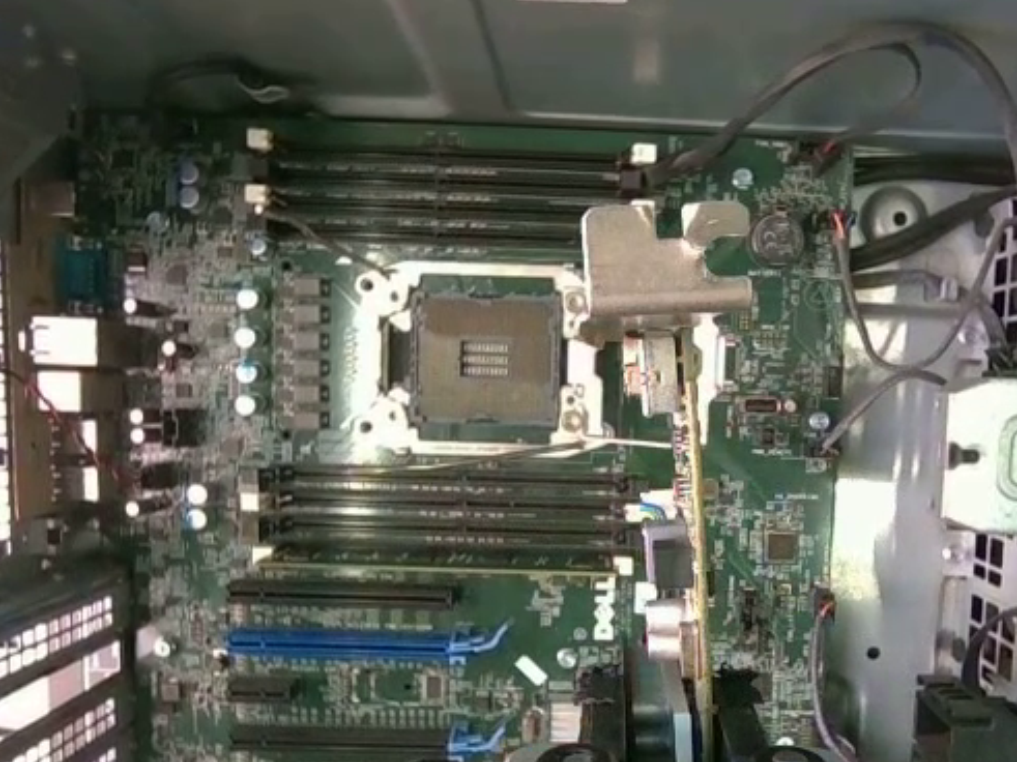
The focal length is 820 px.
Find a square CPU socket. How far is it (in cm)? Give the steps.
Pixel: (487, 355)
Edge pixels: (412, 357), (559, 362)
Size in pixels = √((559 - 412)² + (362 - 357)²) = 147 px
Actual size ≈ 5.8 cm
Distance = focal length · actual size / size in pixels = 820 · 5.8 / 147 = 32.4 cm
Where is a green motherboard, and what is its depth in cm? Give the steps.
Pixel: (313, 531)
Edge pixels: (151, 499), (830, 513)
Size in pixels = √((830 - 151)² + (513 - 499)²) = 679 px
Actual size ≈ 27.3 cm
Distance = focal length · actual size / size in pixels = 820 · 27.3 / 679 = 33.0 cm
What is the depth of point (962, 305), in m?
0.342
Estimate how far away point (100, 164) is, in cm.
31.4
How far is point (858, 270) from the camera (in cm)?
33.6
